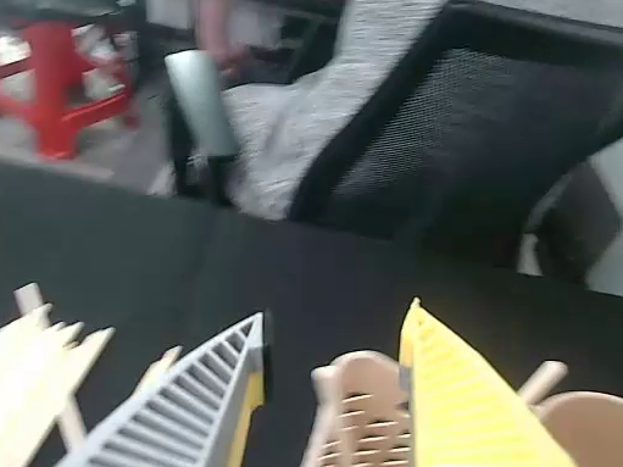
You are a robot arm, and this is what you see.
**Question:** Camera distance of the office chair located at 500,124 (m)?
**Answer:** 0.522 metres

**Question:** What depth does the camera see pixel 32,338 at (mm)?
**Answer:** 383 millimetres

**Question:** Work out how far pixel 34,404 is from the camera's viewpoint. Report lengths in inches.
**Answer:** 13.9 inches

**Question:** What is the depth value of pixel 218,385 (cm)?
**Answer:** 9.9 centimetres

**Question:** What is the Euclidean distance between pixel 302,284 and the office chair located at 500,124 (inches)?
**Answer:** 9.5 inches

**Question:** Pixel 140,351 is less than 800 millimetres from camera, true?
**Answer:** Yes

